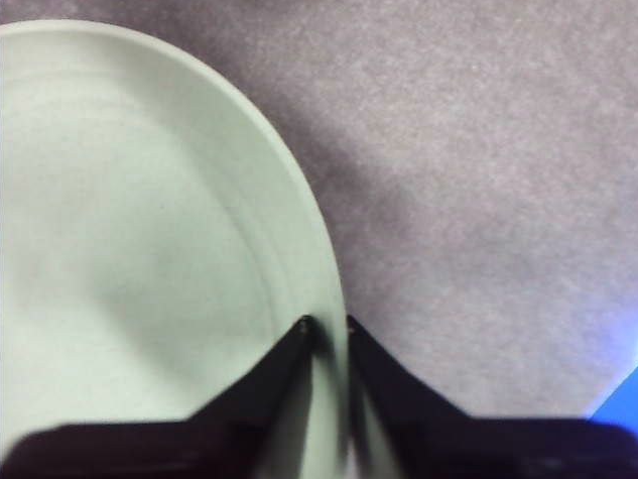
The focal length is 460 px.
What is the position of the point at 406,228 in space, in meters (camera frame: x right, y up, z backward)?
(0.031, 0.004, -0.162)

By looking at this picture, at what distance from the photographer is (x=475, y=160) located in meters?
0.162

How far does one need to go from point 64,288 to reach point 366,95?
122mm

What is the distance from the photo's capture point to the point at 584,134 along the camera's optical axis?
0.160m

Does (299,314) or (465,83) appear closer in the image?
(299,314)

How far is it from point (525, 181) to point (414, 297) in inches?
2.25

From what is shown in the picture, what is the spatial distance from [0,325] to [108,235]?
0.152 feet

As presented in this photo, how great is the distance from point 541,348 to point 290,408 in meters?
0.109

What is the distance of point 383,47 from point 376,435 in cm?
12.8

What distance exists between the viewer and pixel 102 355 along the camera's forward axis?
0.506 ft

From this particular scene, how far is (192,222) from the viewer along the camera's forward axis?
0.153 m

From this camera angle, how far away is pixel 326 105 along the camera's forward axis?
0.162 metres

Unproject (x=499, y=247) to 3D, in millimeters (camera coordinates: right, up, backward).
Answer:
(64, -3, -163)

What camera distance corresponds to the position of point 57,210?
0.153m

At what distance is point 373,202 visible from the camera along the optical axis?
0.531 feet

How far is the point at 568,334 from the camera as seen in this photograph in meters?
0.163

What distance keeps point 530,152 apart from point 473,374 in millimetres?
82

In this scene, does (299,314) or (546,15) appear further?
(546,15)

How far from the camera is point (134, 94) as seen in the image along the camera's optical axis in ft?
0.482

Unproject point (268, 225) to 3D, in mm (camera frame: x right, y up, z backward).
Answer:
(-16, 4, -145)
